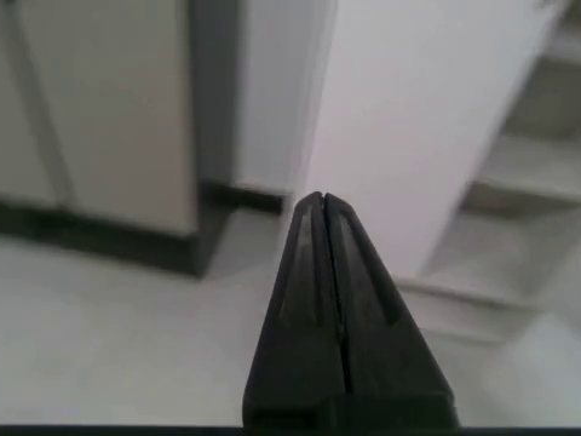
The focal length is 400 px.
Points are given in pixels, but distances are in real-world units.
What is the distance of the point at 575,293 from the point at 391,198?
1.118 ft

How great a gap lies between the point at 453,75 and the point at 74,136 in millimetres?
529

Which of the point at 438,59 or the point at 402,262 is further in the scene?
the point at 402,262

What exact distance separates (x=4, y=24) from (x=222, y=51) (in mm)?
281

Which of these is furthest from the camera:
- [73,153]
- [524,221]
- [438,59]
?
[524,221]

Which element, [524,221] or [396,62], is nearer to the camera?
[396,62]

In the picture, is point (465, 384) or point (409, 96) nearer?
point (409, 96)

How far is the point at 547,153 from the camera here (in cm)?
64.7

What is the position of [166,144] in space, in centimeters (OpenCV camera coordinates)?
(-18.0, -10.6, 57.9)

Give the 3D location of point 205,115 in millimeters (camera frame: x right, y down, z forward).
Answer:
(-129, -154, 605)

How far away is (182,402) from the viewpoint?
64.5 cm

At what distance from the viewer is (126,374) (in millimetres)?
665

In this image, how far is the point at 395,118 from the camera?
50.5 cm

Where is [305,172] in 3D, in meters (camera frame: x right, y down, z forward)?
(0.021, -0.066, 0.581)

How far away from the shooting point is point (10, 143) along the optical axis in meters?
0.624

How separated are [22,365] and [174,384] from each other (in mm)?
254

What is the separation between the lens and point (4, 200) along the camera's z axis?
71.4 centimetres

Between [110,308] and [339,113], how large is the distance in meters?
0.550

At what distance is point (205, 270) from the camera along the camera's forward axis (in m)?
0.801

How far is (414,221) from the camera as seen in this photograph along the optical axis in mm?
610

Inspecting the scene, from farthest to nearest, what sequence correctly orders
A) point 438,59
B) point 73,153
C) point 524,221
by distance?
1. point 524,221
2. point 73,153
3. point 438,59

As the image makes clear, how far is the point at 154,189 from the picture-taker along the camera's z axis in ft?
2.100

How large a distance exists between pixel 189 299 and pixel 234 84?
1.370 feet
